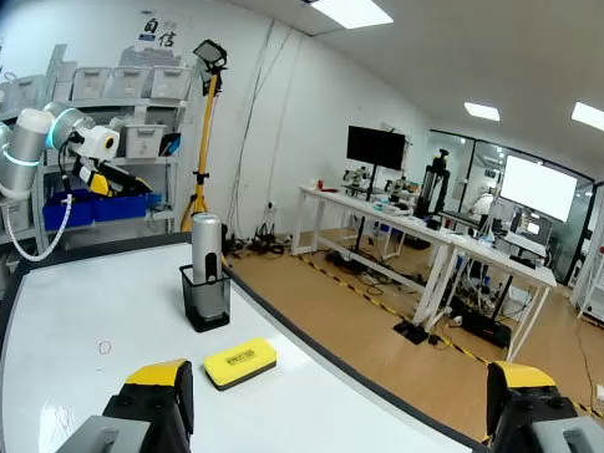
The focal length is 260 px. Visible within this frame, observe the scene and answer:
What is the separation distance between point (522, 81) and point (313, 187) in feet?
9.70

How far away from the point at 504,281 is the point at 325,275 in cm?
202.0

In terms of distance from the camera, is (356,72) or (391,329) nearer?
(391,329)

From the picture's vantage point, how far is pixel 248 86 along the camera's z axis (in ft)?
8.19

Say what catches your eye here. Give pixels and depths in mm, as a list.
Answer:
- eraser (240, 362): 331 mm

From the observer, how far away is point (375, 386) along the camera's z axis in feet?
1.13

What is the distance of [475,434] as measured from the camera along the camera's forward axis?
78.8 cm

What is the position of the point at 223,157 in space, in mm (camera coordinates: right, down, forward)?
(-819, -716, 2571)

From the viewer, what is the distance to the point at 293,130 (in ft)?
9.99

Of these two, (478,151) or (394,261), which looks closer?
(394,261)

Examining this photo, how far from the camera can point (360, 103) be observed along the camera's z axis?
142.96 inches

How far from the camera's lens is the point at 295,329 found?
1.546 feet

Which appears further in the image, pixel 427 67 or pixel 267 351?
pixel 427 67

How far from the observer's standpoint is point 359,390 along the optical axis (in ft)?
1.08

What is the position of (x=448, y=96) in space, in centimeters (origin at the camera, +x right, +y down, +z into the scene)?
(235.6, -228.5, 353.6)

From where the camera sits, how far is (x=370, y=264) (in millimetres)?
2450

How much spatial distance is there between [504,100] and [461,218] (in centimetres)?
210.5

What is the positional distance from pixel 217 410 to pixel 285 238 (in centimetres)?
303.6
